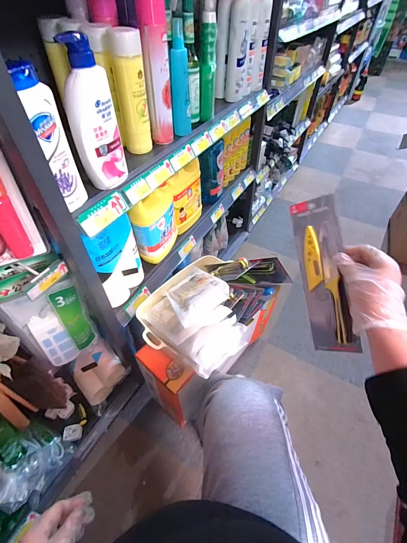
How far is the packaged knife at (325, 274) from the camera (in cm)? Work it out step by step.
Edges: (311, 199), (339, 351)
Real span parallel to the image plane ≈ 26.9 cm
Apparent span = sqrt((339 - 311)^2 + (351 - 199)^2) = 155 px
Focal length ≈ 270 px
Depth = focal length * real span / apparent span = 270 * 26.9 / 155 = 46.9 cm
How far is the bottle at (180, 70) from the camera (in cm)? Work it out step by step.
Edges: (175, 17), (183, 136)
Real span parallel to the image plane ≈ 26.6 cm
Apparent span = sqrt((183 - 175)^2 + (136 - 17)^2) = 119 px
Depth = focal length * real span / apparent span = 270 * 26.6 / 119 = 60.4 cm
